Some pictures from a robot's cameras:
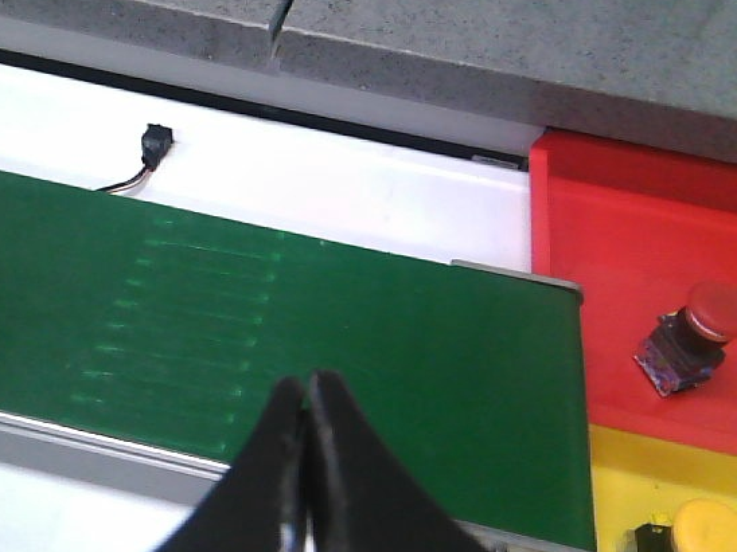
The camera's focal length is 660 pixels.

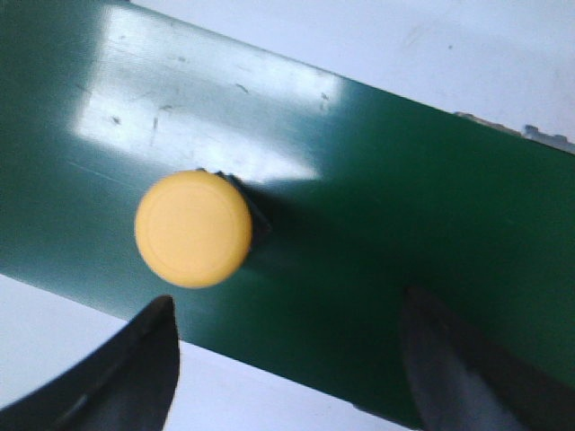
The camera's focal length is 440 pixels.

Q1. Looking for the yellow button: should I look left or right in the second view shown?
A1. Left.

